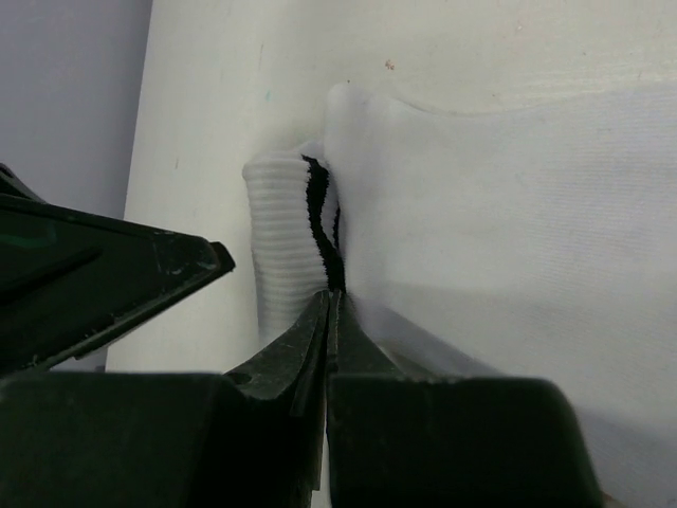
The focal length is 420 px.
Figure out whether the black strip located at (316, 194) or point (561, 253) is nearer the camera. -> point (561, 253)
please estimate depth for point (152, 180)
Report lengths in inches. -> 17.4 inches
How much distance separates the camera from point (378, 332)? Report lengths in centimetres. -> 14.5 centimetres
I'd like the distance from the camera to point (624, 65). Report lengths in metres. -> 0.095 metres
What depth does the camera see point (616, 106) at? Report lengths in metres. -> 0.096 metres
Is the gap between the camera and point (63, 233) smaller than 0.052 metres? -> no
